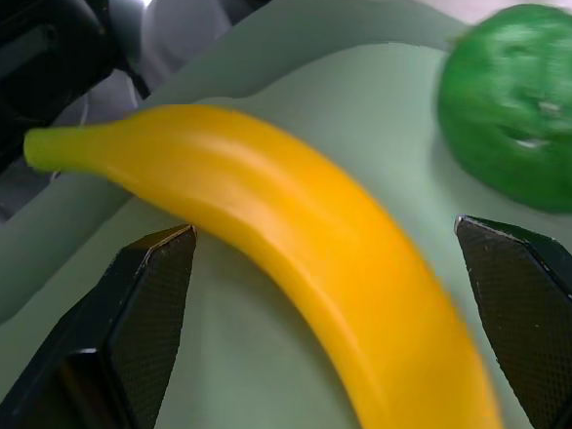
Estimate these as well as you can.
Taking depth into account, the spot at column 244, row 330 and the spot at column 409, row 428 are 0.05 meters apart.
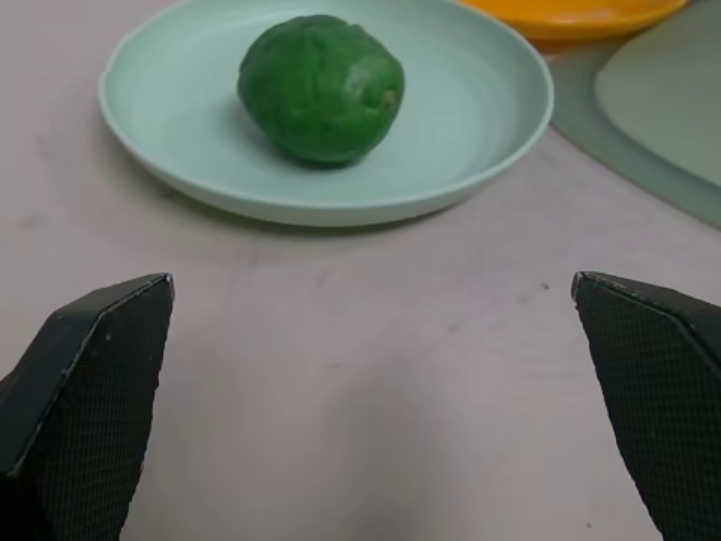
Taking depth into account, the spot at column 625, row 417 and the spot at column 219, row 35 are 0.27 meters apart.
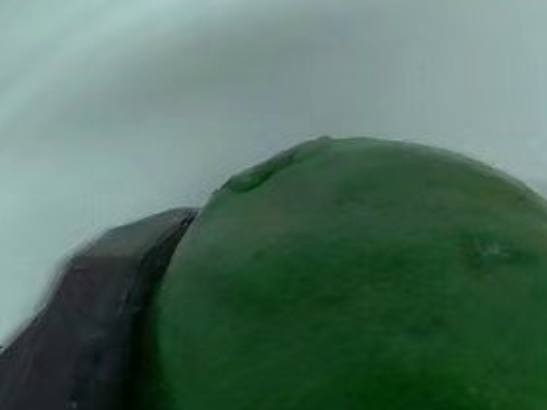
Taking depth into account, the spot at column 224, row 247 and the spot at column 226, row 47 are 0.09 meters apart.
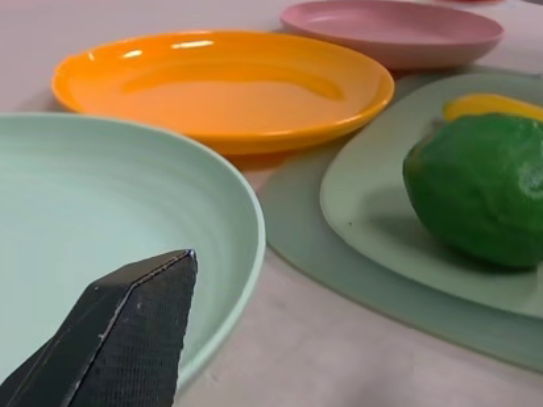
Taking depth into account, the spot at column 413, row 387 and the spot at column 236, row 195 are 0.09 meters apart.
